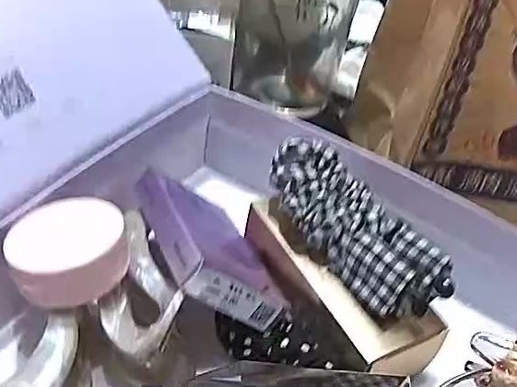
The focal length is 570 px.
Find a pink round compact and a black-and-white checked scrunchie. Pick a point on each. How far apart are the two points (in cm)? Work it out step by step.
Pink round compact: at (64, 251), depth ≈ 20.4 cm
Black-and-white checked scrunchie: at (376, 254), depth ≈ 22.1 cm
Gap across the image ≈ 12.0 cm
Depth gap = 22.1 - 20.4 = 1.7 cm
Straight-line distance = √(gap across the image² + depth gap²) = √(12.0² + 1.7²) = 12.1 cm
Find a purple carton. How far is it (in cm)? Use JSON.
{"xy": [207, 254], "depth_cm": 21.3}
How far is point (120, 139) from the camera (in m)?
0.261
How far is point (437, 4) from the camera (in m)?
0.244
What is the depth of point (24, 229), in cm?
21.5
